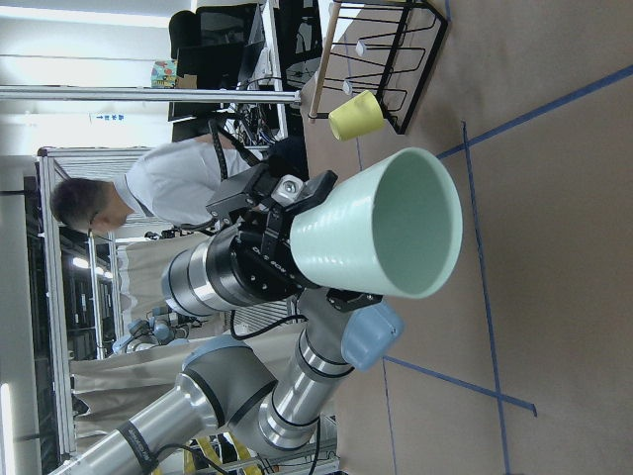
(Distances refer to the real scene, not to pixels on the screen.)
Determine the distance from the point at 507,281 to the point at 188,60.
2.055 metres
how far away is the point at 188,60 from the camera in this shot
2.257 metres
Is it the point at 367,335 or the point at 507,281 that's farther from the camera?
the point at 507,281
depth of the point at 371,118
0.822 metres
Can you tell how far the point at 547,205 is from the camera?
0.591 metres
